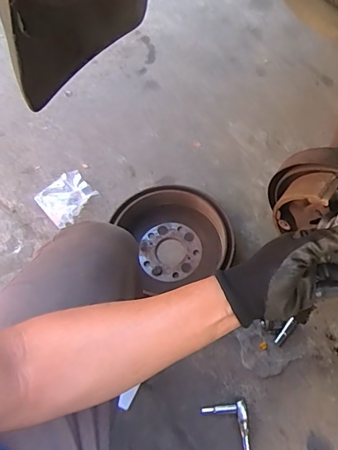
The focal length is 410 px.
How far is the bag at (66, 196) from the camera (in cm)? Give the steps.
Edge pixels: (47, 216), (87, 182)
True size ≈ 12.0 cm
Size in the image = √((87 - 47)² + (216 - 182)²) = 52 px
Distance = focal length × true size / size in the image = 410 × 12.0 / 52 = 94.6 cm
